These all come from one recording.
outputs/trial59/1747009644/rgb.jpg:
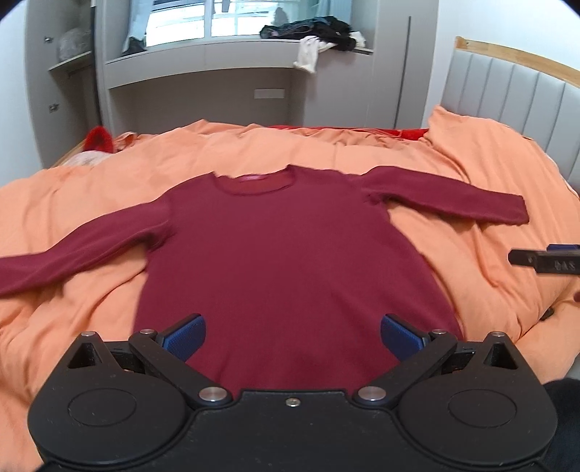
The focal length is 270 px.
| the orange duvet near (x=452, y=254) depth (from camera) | 39.0 centimeters |
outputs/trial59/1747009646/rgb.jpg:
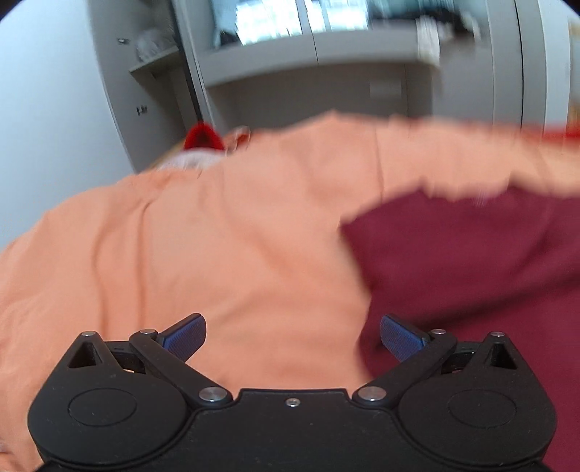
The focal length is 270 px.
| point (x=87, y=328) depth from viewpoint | 22.6 centimeters |
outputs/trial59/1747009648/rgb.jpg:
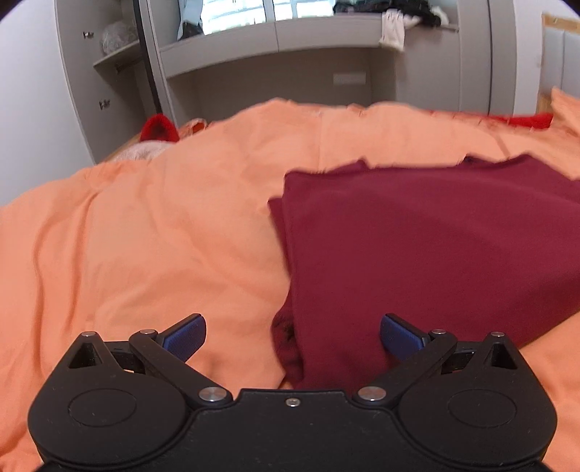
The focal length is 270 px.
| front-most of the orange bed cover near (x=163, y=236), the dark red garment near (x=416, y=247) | the dark red garment |
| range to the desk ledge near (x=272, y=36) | 114.6 centimeters |
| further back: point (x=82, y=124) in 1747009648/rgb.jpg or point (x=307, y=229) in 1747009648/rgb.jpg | point (x=82, y=124) in 1747009648/rgb.jpg |
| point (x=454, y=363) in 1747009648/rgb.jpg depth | 8.5 centimeters |
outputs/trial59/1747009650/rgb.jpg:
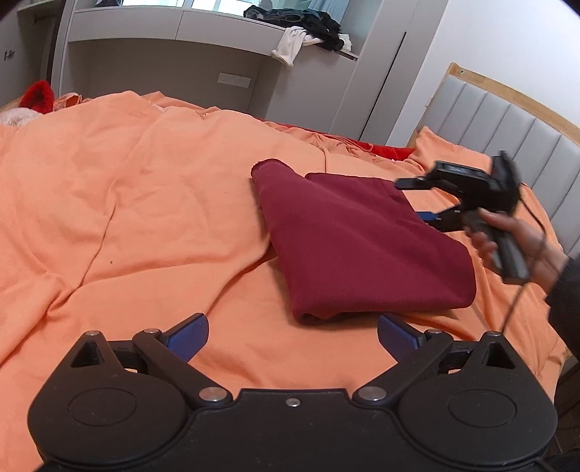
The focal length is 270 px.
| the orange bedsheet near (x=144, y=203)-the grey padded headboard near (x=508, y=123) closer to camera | the orange bedsheet |
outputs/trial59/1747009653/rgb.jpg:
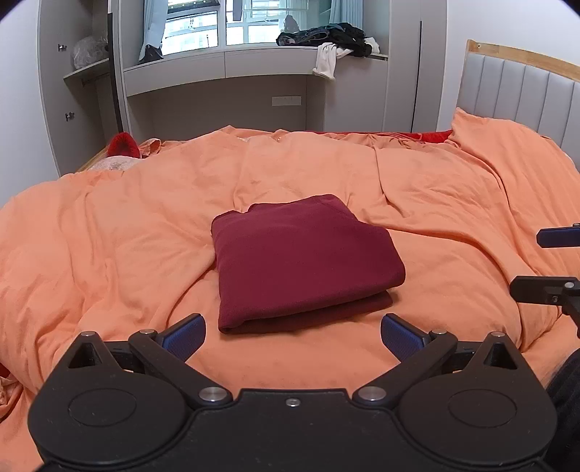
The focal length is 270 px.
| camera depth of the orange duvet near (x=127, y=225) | 43.1 centimeters |
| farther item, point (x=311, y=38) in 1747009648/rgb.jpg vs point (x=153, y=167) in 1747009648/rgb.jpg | point (x=311, y=38) in 1747009648/rgb.jpg |
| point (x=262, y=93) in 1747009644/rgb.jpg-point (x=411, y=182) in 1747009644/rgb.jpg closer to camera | point (x=411, y=182) in 1747009644/rgb.jpg |
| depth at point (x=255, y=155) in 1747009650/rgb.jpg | 45.2 centimeters |
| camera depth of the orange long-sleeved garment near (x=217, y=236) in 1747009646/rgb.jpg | 35.3 centimeters |
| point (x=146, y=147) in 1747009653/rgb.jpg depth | 109.0 centimeters |
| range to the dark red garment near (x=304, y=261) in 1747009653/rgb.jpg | 30.9 centimeters |
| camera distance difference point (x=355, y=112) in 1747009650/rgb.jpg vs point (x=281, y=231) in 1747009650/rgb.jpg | 146.9 centimeters |
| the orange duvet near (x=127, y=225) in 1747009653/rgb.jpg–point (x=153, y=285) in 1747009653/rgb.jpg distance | 19.0 centimeters |
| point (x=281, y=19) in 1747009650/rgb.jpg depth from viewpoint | 119.4 centimeters |
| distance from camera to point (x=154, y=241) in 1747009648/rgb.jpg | 25.8 centimeters |
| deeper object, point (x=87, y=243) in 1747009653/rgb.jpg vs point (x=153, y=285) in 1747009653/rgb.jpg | point (x=87, y=243) in 1747009653/rgb.jpg |
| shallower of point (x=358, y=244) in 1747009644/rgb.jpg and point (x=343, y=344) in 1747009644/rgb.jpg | point (x=343, y=344) in 1747009644/rgb.jpg |
